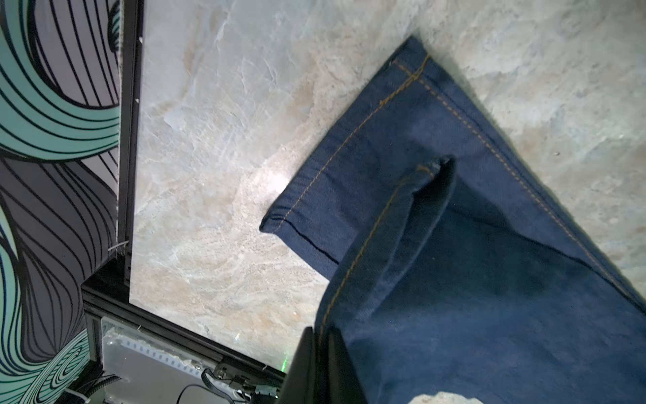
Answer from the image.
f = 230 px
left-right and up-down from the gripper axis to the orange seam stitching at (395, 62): right 0.04 m, then up 0.10 m
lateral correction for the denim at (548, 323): right
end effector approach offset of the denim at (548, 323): 0.07 m
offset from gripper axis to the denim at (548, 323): right 0.20 m, then down 0.08 m
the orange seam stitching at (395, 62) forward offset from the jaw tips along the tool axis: 0.08 m
